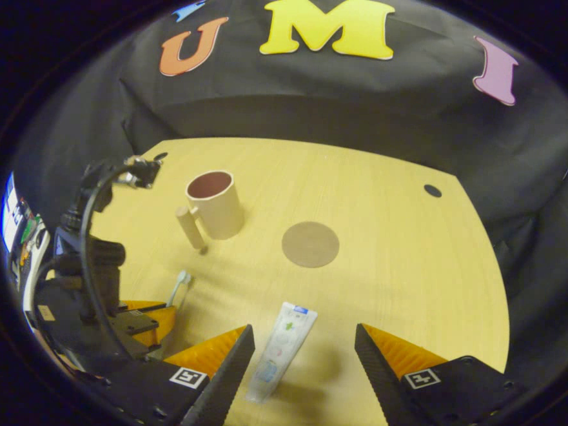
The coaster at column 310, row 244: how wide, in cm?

9.1 centimetres

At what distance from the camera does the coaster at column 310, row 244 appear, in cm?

32.7 centimetres

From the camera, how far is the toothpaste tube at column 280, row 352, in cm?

20.5 centimetres

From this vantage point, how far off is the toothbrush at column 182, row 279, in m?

0.249 metres

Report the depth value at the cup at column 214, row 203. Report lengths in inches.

10.1 inches

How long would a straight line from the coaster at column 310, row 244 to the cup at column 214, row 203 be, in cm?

16.1 centimetres

